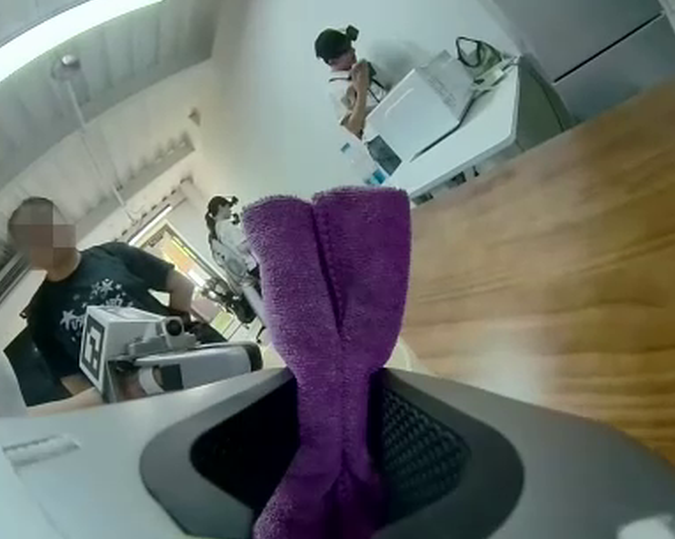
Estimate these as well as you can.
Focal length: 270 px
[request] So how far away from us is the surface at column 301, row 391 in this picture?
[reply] 0.096 meters
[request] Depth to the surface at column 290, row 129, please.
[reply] 2.372 meters
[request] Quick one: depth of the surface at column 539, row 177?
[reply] 0.338 meters
